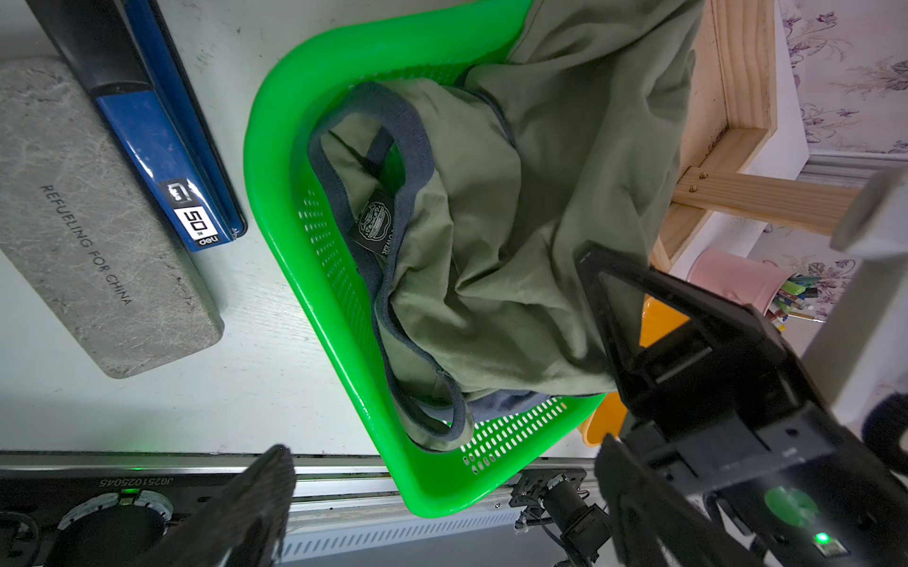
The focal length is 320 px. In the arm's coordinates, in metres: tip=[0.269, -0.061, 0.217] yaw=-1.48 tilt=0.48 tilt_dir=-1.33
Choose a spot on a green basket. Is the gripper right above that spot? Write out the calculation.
Green basket: at (433, 44)
Where the gripper would land: (343, 268)
Error right in the image ≈ 0.047 m
Error up in the image ≈ 0.122 m
Image right, in the arm's axes = (cos(yaw), sin(yaw)) = (cos(-1.48), sin(-1.48)) = (0.091, -0.996)
Image up, in the arm's axes = (-sin(yaw), cos(yaw)) = (0.996, 0.091)
Move = error right * image right + error up * image up = 0.047 * (0.091, -0.996) + 0.122 * (0.996, 0.091) = (0.126, -0.036) m
Target = tip + move = (0.269, -0.061) + (0.126, -0.036) = (0.395, -0.097) m
Length of the move = sqrt(0.126^2 + (-0.036)^2) = 0.131 m
Lined up (within 0.02 m)? 0.131 >= 0.02, so no
